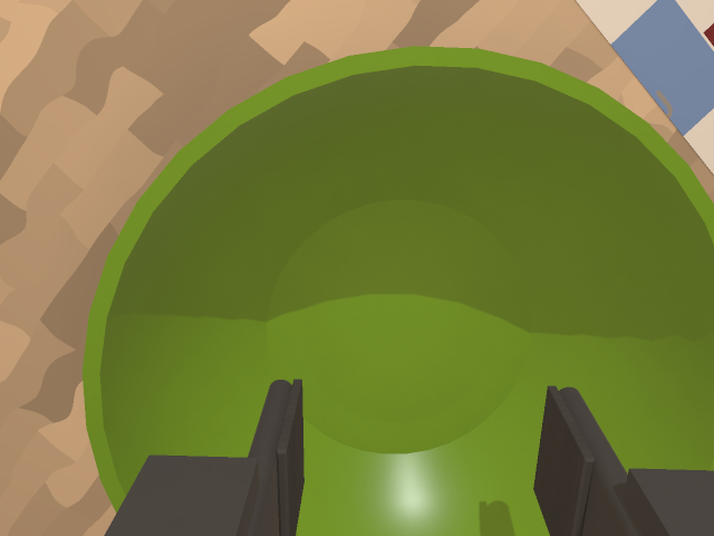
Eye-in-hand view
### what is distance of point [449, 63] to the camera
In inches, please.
3.9

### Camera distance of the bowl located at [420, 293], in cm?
14.7

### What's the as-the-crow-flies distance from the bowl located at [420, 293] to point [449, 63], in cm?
6.2

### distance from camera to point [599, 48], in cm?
14.1

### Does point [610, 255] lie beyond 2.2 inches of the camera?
yep

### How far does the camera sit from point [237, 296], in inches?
5.4

